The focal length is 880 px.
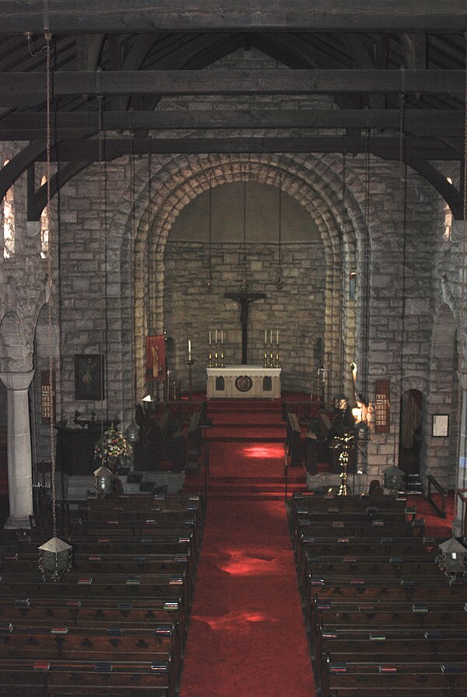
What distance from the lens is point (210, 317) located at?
28.3 m

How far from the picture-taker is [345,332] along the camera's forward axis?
22.0 meters

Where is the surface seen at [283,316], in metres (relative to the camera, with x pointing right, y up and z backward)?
(1.61, 1.01, -28.31)

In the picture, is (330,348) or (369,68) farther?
(330,348)

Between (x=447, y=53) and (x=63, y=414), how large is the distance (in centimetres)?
1234

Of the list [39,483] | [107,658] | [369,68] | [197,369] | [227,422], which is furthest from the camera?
[197,369]

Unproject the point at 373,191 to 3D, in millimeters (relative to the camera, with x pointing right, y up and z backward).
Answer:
(3097, 3458, -19469)

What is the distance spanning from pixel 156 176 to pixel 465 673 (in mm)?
13795

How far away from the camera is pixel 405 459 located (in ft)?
69.2

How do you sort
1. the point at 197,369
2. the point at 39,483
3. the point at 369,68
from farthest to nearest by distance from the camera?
1. the point at 197,369
2. the point at 39,483
3. the point at 369,68

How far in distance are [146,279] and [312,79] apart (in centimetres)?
1393

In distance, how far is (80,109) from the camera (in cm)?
1700

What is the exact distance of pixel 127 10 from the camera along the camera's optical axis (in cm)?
763

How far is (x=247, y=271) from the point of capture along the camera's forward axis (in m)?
28.3

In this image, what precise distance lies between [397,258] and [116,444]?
8134 mm

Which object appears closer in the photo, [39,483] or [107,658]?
[107,658]

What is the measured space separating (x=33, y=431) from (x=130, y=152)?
7413mm

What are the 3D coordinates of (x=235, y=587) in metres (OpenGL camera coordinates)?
(0.03, -3.85, -14.19)

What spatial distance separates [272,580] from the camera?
14492 millimetres

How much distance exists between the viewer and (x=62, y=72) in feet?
32.0

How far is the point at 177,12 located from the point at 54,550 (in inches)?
220

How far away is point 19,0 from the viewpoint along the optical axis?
753 centimetres

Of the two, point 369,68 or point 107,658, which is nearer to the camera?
point 107,658
